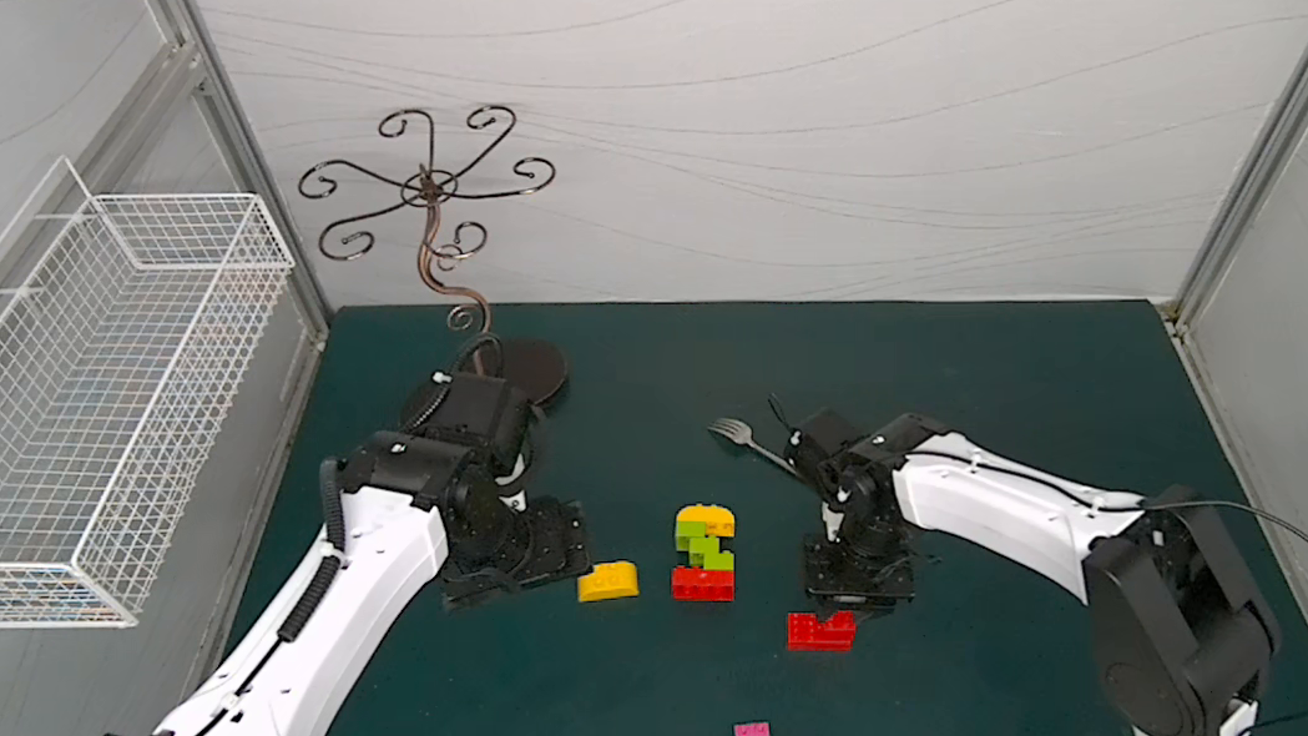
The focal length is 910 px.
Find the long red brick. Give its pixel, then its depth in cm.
(811, 633), 92.2 cm
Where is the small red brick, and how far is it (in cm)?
(692, 584), 95.9 cm
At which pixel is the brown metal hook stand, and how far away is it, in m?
(535, 372), 1.139 m
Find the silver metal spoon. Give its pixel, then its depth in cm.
(737, 432), 110.2 cm
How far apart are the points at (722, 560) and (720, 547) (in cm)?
1.7
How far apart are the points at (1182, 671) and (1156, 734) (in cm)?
4.9
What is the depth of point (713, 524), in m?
1.01
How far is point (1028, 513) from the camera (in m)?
0.60
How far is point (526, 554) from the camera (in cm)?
72.2
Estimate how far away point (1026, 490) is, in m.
0.61
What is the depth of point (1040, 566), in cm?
59.2
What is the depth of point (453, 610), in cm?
75.3
